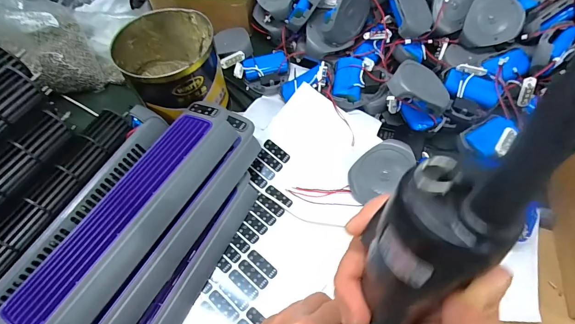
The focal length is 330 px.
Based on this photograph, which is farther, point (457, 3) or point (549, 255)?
point (457, 3)

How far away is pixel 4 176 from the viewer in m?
0.306

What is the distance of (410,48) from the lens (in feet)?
1.545

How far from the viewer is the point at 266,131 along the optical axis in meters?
0.437

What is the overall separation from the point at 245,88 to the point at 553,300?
17.64 inches

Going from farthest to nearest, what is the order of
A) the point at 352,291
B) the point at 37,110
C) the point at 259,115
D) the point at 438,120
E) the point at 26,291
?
the point at 259,115 > the point at 438,120 > the point at 37,110 > the point at 26,291 > the point at 352,291

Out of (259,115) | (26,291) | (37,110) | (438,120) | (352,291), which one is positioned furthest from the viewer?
(259,115)

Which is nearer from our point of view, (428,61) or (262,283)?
(262,283)

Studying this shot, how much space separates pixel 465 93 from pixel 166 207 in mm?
387

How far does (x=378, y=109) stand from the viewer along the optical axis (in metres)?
0.451

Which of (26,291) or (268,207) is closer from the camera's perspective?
(26,291)

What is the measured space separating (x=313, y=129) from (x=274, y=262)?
173mm

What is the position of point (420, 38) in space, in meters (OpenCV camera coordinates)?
(0.186, -0.173, 0.480)

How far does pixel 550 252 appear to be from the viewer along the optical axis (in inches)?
14.20

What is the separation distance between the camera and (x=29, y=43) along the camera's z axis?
46.2 centimetres

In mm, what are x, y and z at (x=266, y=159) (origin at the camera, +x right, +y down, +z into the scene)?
(-28, -2, 430)

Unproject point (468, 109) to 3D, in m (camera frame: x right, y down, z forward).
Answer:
(0.224, -0.064, 0.422)

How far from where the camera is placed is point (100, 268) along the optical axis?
27.7 cm

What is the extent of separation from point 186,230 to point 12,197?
0.167 m

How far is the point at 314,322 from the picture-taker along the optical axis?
25.1cm

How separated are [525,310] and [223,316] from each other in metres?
0.299

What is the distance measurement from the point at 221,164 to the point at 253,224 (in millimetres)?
81

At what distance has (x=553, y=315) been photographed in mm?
324
